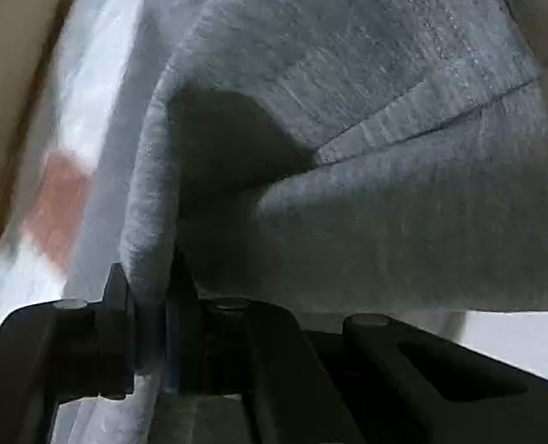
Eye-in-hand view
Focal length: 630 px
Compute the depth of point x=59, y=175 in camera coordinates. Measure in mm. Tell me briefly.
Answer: Looking through the camera, point x=59, y=175 is about 368 millimetres away.
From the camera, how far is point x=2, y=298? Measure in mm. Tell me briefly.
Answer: Along the camera's viewing axis, point x=2, y=298 is 403 millimetres out.
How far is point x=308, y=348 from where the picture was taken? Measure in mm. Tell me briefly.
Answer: The depth of point x=308, y=348 is 87 millimetres.
